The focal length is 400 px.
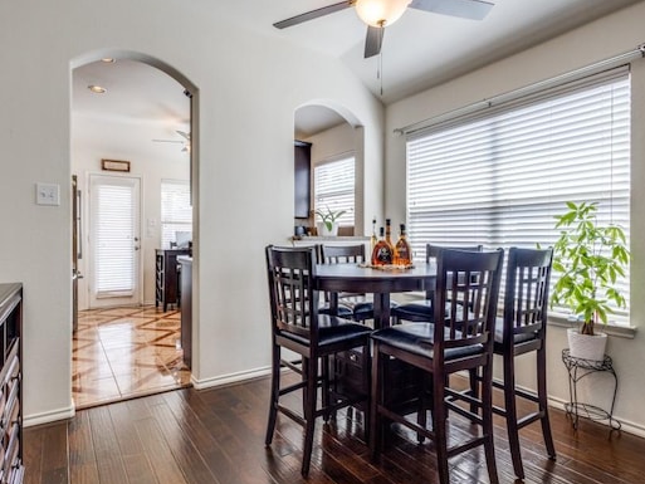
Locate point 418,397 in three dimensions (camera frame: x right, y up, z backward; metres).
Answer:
(0.50, -0.83, -2.17)

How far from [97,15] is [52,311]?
1836 mm

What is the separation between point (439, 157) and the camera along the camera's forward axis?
3568 mm

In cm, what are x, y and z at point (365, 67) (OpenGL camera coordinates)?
(38, 158, -361)

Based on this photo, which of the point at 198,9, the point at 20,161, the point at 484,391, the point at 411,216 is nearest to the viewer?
the point at 484,391

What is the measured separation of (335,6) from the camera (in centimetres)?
211

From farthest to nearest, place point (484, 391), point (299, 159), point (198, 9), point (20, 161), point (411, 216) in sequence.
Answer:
1. point (299, 159)
2. point (411, 216)
3. point (198, 9)
4. point (20, 161)
5. point (484, 391)

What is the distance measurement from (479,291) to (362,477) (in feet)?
3.21

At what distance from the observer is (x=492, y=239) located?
3.17 metres

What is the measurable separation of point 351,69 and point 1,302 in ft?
11.0

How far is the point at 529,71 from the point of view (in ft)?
9.40

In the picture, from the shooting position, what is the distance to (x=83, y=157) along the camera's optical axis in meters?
5.45

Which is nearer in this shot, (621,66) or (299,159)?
(621,66)

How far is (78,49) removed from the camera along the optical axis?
2283mm

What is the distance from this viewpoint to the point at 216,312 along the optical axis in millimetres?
2859

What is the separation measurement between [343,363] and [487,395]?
2.58ft

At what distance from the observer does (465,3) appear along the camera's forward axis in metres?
2.12

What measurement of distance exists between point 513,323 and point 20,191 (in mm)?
2710

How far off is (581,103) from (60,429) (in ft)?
12.1

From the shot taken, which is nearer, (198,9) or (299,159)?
(198,9)

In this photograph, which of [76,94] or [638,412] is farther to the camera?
[76,94]

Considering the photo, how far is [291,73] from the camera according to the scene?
3280 millimetres

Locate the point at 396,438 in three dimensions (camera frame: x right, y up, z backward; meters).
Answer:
(0.39, -1.06, -2.18)
